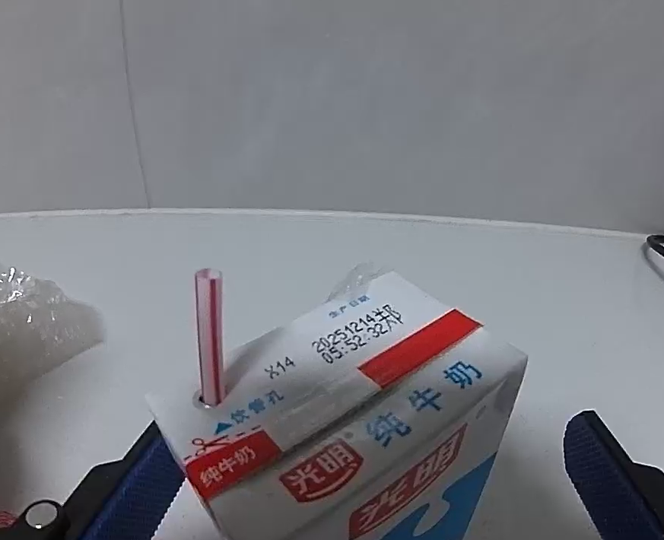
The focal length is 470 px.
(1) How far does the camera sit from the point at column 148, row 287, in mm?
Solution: About 282 mm
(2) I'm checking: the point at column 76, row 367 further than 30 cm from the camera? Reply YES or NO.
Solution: NO
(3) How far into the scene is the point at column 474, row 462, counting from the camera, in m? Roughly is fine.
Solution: About 0.09 m
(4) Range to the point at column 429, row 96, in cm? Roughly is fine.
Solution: About 29 cm
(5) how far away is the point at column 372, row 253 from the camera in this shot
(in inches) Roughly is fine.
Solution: About 12 in
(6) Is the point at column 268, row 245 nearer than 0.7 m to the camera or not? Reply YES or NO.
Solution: YES
